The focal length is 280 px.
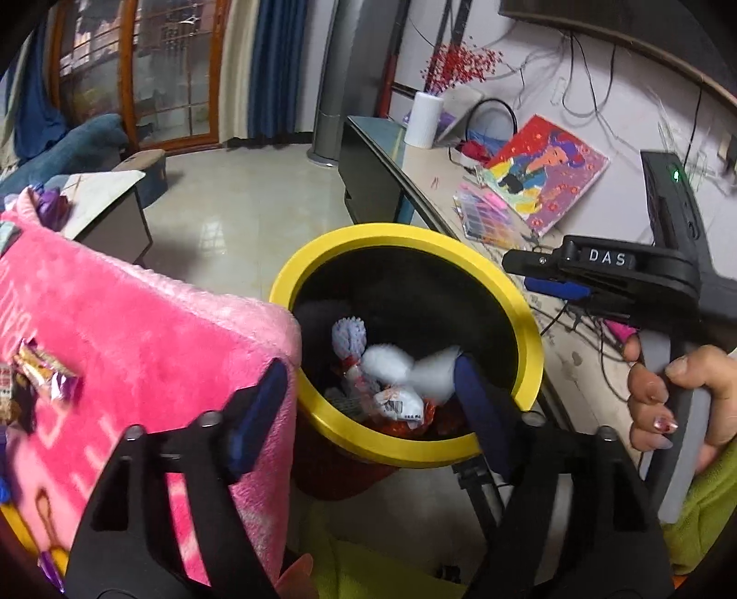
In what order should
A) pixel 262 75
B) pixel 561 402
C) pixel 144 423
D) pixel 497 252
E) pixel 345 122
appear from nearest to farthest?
1. pixel 144 423
2. pixel 561 402
3. pixel 497 252
4. pixel 345 122
5. pixel 262 75

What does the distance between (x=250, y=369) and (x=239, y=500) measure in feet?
0.235

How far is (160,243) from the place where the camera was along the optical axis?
95.0cm

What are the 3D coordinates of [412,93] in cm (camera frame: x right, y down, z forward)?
(24.6, -110.5, 127.5)

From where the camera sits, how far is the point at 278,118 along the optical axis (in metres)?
1.572

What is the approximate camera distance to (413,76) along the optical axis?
1225mm

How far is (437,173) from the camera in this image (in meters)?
0.715

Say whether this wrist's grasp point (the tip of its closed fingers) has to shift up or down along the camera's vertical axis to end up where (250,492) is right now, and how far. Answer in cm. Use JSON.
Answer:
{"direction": "down", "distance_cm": 6.2}

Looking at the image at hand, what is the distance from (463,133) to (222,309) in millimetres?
1079

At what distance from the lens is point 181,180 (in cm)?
132.2

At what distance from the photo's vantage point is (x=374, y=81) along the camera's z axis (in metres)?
1.354

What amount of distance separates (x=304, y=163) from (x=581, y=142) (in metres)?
1.519

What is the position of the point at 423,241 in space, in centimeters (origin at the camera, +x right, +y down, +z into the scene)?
(6.8, -6.4, 33.9)

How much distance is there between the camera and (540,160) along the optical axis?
603 millimetres

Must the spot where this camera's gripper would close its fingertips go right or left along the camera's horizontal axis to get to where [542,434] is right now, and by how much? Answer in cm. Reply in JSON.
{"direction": "right", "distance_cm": 5.1}

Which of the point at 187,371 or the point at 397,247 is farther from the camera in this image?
the point at 397,247

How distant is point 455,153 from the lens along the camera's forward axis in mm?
855

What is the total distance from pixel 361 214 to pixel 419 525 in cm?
100.4

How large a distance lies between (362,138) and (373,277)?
0.737 m

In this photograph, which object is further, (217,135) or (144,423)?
(217,135)

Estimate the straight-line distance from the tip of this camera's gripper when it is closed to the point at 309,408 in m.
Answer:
0.075

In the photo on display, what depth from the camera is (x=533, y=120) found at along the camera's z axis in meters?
0.625

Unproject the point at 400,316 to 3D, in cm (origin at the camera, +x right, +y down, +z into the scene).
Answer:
(4.7, 3.3, 41.3)

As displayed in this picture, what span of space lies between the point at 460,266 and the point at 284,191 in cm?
125.4

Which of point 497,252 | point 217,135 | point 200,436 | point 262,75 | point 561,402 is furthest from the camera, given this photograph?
point 217,135

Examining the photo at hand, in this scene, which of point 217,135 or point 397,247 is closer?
point 397,247

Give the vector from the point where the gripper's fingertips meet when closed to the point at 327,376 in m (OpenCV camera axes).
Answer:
(-0.058, 0.085, 0.268)
